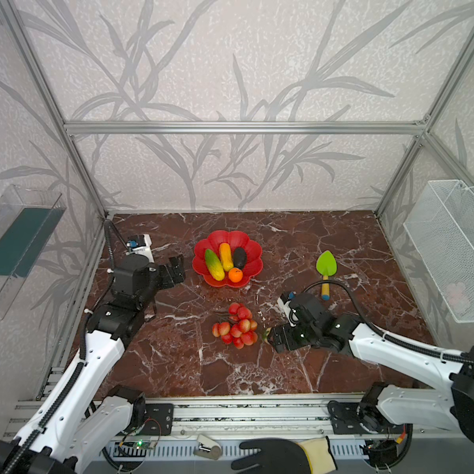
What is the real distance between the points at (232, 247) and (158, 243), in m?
0.290
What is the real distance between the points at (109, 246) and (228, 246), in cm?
57.9
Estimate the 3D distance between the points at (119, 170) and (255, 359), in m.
0.830
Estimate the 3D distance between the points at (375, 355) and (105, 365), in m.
0.494
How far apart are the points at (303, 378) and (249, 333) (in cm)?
19.7
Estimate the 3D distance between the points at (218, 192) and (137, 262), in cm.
68.3
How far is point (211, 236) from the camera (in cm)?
110.9
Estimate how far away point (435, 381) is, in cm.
46.8
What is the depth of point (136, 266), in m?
0.566
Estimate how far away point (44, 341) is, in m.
0.899
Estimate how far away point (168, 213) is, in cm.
123.8
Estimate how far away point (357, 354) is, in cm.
58.8
